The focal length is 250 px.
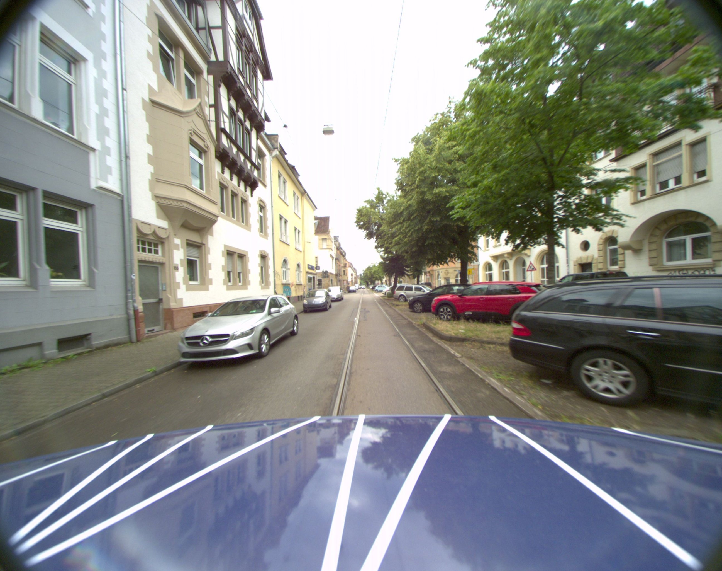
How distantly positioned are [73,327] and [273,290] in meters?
12.9

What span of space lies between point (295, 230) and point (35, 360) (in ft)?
72.4

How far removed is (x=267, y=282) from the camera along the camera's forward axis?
17.8 meters

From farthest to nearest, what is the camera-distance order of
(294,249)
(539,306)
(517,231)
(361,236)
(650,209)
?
(361,236), (294,249), (650,209), (517,231), (539,306)

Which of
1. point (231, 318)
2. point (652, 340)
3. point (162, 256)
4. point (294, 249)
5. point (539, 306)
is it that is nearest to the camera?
point (652, 340)

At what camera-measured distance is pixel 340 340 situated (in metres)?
7.94

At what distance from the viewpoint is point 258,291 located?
52.9 feet

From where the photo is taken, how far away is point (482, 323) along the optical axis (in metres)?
9.45

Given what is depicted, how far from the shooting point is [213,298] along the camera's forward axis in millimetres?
11302

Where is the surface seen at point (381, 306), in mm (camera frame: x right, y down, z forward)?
(1457, 1376, 19425)

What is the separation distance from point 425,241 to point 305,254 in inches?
726

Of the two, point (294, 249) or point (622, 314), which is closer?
point (622, 314)

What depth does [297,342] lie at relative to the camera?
26.4ft

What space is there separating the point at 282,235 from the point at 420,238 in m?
13.4

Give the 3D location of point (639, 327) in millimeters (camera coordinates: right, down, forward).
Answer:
(3037, 431, 2774)

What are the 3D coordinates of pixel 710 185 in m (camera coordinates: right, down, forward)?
(14.47, -4.26, 10.53)

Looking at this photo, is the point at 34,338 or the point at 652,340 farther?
the point at 34,338

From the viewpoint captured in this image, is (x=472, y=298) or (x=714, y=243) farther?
(x=714, y=243)

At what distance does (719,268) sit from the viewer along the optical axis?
35.7 ft

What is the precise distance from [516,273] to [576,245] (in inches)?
308

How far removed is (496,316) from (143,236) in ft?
37.3

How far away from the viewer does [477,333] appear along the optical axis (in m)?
7.15

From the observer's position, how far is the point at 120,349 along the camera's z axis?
6.86 meters
